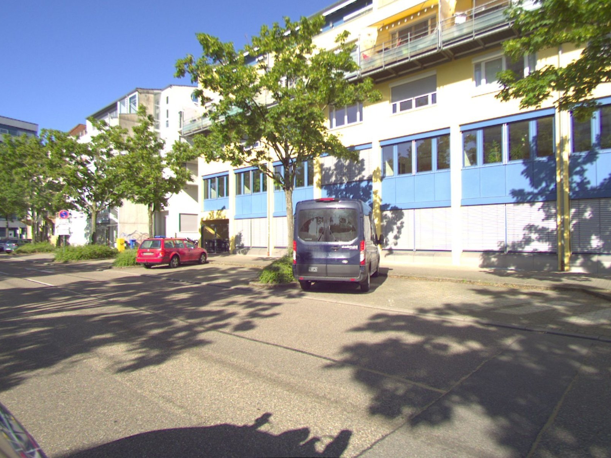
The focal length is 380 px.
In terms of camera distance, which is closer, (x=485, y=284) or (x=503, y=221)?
(x=485, y=284)

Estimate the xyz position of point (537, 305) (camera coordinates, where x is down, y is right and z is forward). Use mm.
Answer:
(1640, 5112, 8425)

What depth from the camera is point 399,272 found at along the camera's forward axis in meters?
14.3

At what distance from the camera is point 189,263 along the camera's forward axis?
19677 mm

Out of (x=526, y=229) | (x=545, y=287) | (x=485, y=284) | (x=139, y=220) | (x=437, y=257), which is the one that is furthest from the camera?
(x=139, y=220)

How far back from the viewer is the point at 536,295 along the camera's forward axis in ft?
31.6

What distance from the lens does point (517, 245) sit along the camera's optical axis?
15.3 meters

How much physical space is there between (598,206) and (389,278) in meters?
7.93

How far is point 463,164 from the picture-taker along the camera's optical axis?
16867 millimetres

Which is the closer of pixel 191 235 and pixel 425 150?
pixel 425 150

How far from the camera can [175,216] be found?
42926 mm

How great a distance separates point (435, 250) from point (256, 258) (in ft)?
38.0

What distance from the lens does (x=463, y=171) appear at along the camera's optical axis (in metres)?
16.8

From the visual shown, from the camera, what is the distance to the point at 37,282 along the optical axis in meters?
13.8

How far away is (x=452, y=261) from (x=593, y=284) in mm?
6396

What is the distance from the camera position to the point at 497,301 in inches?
353

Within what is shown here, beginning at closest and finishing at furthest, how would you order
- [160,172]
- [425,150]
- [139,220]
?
[160,172] → [425,150] → [139,220]

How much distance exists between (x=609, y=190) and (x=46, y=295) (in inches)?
721

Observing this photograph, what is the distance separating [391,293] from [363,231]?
6.38 feet

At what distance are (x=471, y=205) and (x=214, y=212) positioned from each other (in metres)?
18.6

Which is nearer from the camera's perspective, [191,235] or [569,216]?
[569,216]

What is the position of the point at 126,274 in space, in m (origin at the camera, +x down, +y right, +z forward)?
(1.96, -7.88, 16.74)

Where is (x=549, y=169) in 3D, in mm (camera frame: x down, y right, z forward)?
(-2229, 9403, 14698)
